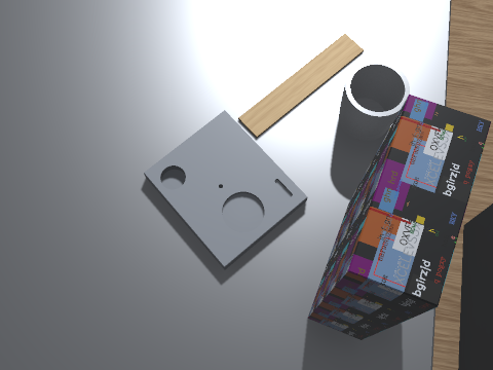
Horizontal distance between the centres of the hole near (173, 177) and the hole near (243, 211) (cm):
7.8
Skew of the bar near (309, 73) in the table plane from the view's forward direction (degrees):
48
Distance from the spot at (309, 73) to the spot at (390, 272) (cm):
33.6
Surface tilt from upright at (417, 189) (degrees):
90
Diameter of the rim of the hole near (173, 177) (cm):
2.5
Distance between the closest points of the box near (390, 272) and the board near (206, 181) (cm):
3.9
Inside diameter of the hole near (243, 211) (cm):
4.1
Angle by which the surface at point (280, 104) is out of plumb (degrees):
90
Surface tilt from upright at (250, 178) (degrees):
90
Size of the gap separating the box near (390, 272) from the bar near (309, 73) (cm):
11.2
